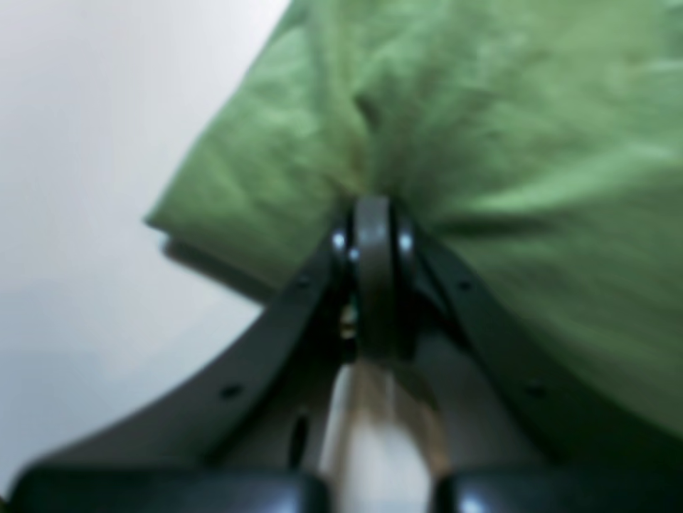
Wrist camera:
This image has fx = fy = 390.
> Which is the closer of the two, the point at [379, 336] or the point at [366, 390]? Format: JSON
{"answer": "point at [379, 336]"}
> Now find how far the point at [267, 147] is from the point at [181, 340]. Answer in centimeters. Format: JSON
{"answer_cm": 7.1}
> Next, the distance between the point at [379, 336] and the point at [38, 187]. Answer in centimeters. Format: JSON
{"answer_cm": 12.8}
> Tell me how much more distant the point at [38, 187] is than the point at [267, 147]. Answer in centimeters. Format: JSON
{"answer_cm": 2.2}
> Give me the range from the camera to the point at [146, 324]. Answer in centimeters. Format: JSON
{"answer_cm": 13.8}
